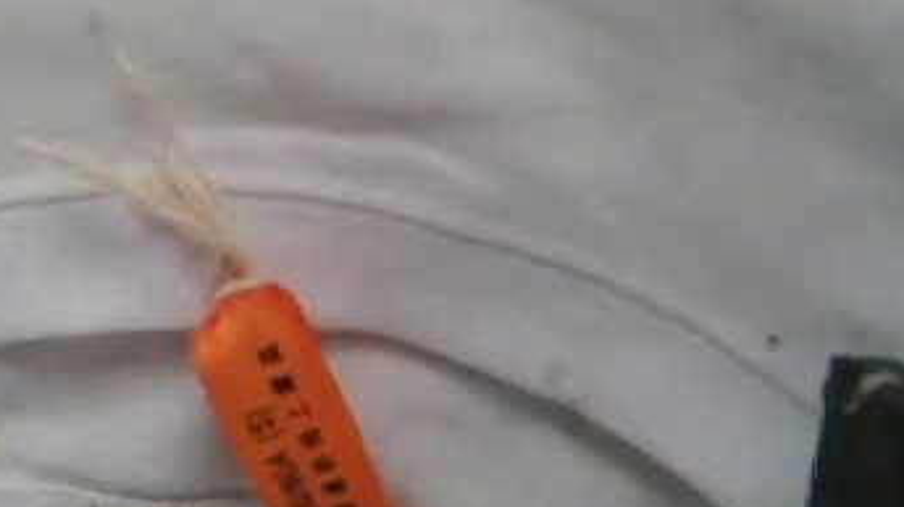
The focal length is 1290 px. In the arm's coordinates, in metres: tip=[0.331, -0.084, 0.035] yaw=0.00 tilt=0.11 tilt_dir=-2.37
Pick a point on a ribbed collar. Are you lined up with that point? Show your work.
Ribbed collar: pixel (6, 274)
Going straight down, the gripper lands at: (357, 204)
Gap right in the picture ≈ -0.046 m
Gap up in the picture ≈ -0.013 m
Picture right, in the arm's axes = (cos(yaw), sin(yaw)) = (cos(0.00), sin(0.00)) = (1.000, 0.000)
Picture up, in the arm's axes = (-sin(yaw), cos(yaw)) = (0.000, 1.000)
Move = gap right × picture right + gap up × picture up = -0.046 × (1.000, 0.000) + (-0.013) × (0.000, 1.000) = (-0.046, -0.013) m
Goal = tip + move = (0.331, -0.084) + (-0.046, -0.013) = (0.285, -0.097) m
Length of the move = √((-0.046)² + (-0.013)²) = 0.048 m
Lined up (within 0.02 m)? 0.048 ≥ 0.02, so no
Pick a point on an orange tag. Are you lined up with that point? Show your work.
Orange tag: pixel (300, 413)
Going straight down, the gripper lands at: (357, 204)
Gap right in the picture ≈ -0.006 m
Gap up in the picture ≈ -0.021 m
Picture right, in the arm's axes = (cos(yaw), sin(yaw)) = (cos(0.00), sin(0.00)) = (1.000, 0.000)
Picture up, in the arm's axes = (-sin(yaw), cos(yaw)) = (0.000, 1.000)
Move = gap right × picture right + gap up × picture up = -0.006 × (1.000, 0.000) + (-0.021) × (0.000, 1.000) = (-0.006, -0.021) m
Goal = tip + move = (0.331, -0.084) + (-0.006, -0.021) = (0.325, -0.105) m
Length of the move = √((-0.006)² + (-0.021)²) = 0.022 m
Lined up (within 0.02 m)? 0.022 ≥ 0.02, so no
